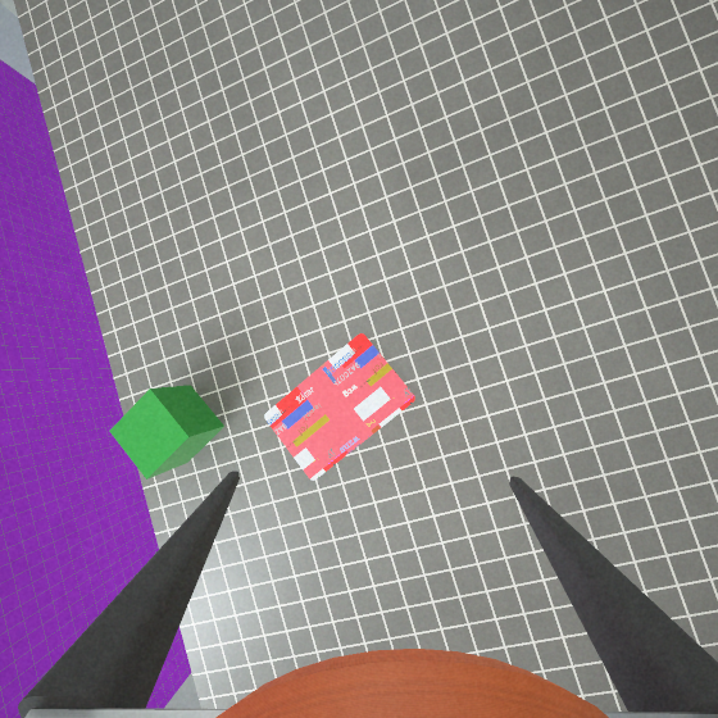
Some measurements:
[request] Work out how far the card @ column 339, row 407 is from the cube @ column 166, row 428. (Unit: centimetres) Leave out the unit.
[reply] 10.2
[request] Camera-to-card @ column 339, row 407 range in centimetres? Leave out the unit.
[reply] 23.4
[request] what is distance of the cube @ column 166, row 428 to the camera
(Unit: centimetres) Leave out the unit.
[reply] 21.5
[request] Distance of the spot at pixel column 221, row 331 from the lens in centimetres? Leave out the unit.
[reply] 25.1
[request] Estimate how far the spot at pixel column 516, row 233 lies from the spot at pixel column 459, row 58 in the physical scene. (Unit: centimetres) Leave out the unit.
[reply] 11.3
